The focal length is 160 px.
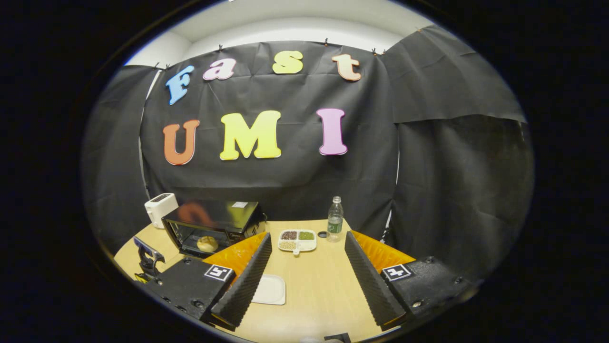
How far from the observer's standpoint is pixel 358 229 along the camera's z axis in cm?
94.2

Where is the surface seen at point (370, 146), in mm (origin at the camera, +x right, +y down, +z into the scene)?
(393, -194, 854)

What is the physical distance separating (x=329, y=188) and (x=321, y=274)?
55.5 centimetres

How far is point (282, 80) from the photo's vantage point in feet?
2.448

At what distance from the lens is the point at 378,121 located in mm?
822

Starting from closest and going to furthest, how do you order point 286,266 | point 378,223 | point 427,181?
point 286,266, point 427,181, point 378,223

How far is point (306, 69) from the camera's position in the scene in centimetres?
74.9

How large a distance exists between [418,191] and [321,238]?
1.996ft

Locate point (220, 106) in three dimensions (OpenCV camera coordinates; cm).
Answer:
(-51.4, -45.9, 71.8)

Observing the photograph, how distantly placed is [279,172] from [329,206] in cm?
36.3

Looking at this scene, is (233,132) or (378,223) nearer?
(233,132)

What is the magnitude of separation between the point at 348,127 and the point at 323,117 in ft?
0.524

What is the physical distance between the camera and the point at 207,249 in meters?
0.412

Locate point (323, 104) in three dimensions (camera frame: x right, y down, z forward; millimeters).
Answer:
(102, -468, 800)

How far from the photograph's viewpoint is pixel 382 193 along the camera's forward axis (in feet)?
2.972

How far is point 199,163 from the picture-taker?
740mm

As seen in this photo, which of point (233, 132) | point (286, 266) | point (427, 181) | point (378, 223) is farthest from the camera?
point (378, 223)

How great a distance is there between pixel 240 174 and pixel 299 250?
0.556 metres

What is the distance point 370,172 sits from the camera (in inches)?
34.48

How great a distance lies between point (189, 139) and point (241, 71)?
59.5cm

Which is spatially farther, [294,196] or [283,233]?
[294,196]

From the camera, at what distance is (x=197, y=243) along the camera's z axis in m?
0.417

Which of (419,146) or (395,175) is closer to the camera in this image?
(419,146)
